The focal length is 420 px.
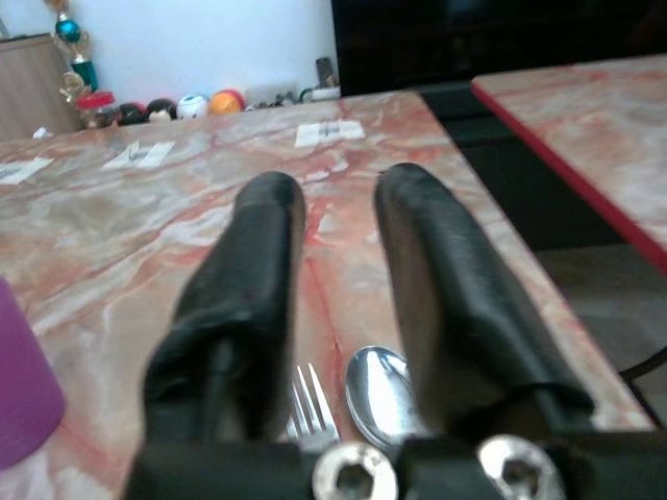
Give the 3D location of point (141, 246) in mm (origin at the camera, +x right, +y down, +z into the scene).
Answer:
(-168, 1, 367)

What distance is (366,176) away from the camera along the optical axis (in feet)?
1.46

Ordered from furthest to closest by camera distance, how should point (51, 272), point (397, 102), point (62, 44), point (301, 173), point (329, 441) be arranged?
point (62, 44) → point (397, 102) → point (301, 173) → point (51, 272) → point (329, 441)

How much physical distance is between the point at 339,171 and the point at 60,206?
1.044ft

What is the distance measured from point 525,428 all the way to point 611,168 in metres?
0.39

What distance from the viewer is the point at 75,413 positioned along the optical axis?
219 millimetres

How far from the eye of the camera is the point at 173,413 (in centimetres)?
6.8

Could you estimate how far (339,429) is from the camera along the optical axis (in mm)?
195

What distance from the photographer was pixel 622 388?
0.21 metres

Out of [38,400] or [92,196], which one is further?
[92,196]

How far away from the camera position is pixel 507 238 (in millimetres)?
318

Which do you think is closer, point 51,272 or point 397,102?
point 51,272

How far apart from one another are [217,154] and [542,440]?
56.1 centimetres

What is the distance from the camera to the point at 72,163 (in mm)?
618

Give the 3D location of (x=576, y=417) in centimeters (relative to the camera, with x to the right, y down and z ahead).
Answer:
(3.7, 2.6, 6.4)

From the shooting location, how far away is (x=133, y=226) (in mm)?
406

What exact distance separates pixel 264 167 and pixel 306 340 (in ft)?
1.00

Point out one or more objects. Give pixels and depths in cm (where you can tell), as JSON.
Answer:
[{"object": "fork", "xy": [311, 407], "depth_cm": 20.9}, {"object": "spoon", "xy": [376, 395]}]
